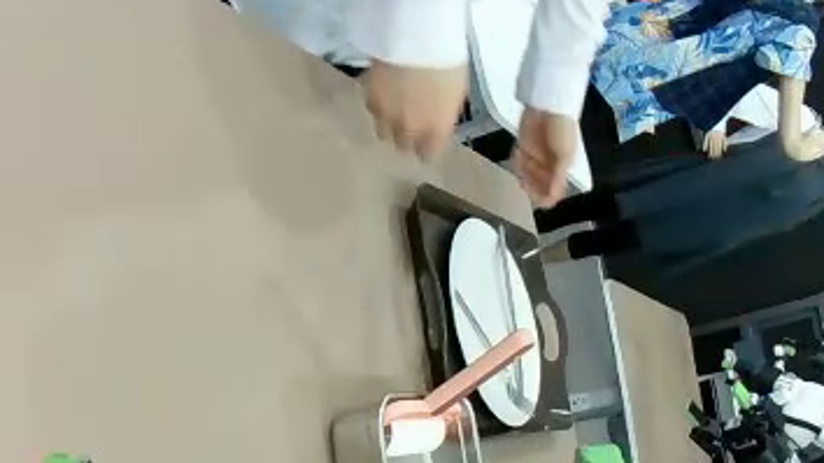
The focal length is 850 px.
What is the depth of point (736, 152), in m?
2.84
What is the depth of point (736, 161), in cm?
282.6
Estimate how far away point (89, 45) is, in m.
0.56
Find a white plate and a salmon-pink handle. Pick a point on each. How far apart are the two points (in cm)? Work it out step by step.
White plate: at (476, 261), depth ≈ 100.4 cm
Salmon-pink handle: at (522, 340), depth ≈ 67.6 cm
Offset across the image ≈ 6.0 cm
Depth offset = 100.4 - 67.6 = 32.8 cm
Total distance = sqrt(offset across the image^2 + depth offset^2) = sqrt(6.0^2 + 32.8^2) = 33.3 cm
